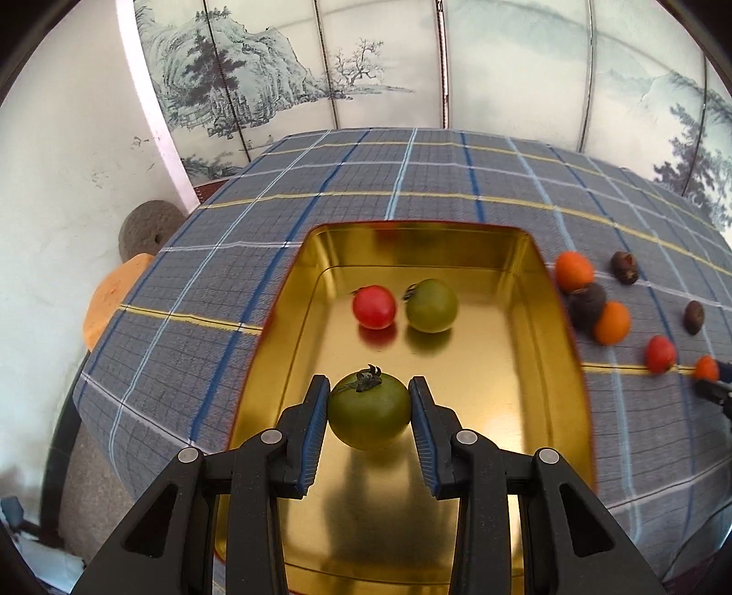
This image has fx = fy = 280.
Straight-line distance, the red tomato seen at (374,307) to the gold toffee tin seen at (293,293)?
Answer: 5.6 centimetres
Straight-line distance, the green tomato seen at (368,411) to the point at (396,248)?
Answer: 15.5 centimetres
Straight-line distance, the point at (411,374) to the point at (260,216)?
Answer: 28.7 centimetres
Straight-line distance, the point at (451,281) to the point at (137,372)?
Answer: 31.1 centimetres
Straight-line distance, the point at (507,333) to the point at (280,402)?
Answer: 16.7 centimetres
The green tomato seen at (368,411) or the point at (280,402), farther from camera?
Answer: the point at (280,402)
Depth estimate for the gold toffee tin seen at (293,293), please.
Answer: 18.9 centimetres
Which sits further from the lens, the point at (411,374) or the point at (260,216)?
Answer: the point at (260,216)
